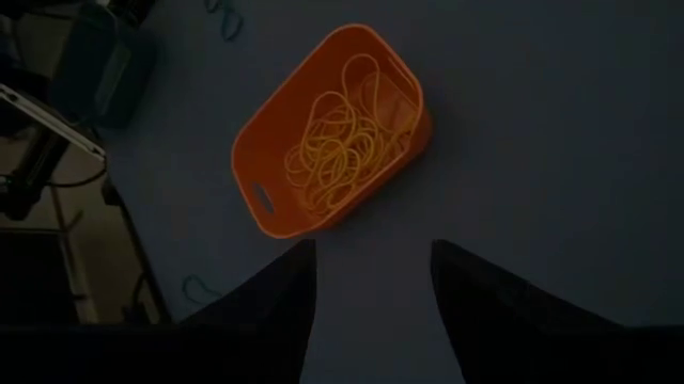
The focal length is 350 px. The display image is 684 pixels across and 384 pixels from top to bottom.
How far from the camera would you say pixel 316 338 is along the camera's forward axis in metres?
0.296

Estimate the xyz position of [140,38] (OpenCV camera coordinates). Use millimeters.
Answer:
(-274, -208, 458)

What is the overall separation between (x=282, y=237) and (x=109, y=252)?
2.250 meters

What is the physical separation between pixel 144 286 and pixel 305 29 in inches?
14.06

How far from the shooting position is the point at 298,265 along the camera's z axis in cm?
8.4

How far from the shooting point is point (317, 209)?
301mm

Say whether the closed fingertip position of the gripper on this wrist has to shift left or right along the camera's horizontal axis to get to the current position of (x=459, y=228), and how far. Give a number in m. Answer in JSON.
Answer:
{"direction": "right", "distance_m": 0.071}

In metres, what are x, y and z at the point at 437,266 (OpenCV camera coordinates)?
(0.027, 0.021, 0.100)

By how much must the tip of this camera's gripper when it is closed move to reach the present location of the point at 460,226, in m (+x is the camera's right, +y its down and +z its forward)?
(0.072, 0.005, 0.140)

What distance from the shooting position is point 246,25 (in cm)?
39.4

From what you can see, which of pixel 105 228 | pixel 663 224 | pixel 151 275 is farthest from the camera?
pixel 105 228

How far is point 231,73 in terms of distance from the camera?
0.397 metres

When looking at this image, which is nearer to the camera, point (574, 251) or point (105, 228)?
point (574, 251)

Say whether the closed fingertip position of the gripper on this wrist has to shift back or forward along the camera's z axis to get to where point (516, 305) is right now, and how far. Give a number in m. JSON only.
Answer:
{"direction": "back", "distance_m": 0.045}

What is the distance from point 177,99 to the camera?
0.442m

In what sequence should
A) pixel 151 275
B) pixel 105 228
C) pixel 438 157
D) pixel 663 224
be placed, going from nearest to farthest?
pixel 663 224, pixel 438 157, pixel 151 275, pixel 105 228

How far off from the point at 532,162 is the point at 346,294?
17.3 centimetres

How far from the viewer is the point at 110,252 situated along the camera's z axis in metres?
2.015

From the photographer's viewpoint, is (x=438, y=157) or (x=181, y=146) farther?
(x=181, y=146)

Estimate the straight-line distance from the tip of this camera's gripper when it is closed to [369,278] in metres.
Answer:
0.177

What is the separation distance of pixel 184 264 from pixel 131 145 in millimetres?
207

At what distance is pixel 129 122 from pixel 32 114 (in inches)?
5.28

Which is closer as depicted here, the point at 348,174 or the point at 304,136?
the point at 348,174

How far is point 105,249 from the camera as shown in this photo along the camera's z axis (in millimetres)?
2057

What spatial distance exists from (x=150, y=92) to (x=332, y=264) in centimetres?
37.5

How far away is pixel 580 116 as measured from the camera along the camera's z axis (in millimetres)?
220

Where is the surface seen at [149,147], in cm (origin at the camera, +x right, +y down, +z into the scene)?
(-26.4, -6.3, 46.0)
